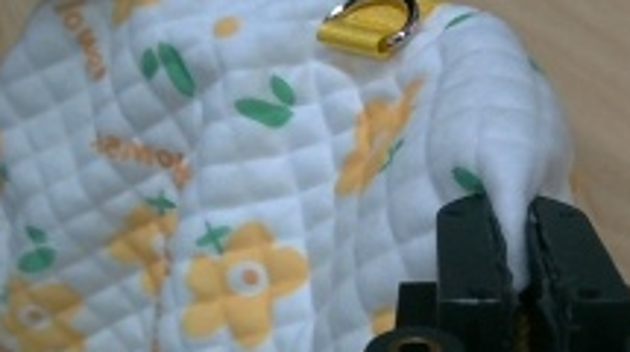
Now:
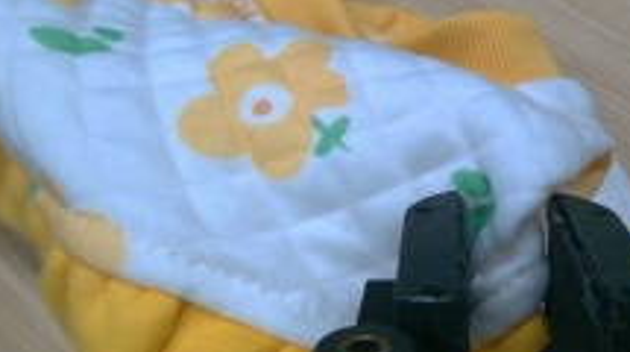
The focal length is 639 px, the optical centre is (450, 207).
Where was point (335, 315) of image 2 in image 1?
hidden
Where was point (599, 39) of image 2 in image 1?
out of view
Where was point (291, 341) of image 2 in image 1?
hidden
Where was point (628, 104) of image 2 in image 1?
out of view
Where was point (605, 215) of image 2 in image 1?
on the gripper
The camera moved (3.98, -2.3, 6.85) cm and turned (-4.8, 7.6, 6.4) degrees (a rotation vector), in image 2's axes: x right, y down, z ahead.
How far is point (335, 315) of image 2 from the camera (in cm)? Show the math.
Match in image 1: hidden, so can't triangulate
Depth by eye ≈ 9.8 cm
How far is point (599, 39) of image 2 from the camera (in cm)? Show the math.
Match in image 1: out of view, so can't triangulate
Depth by eye ≈ 20.3 cm
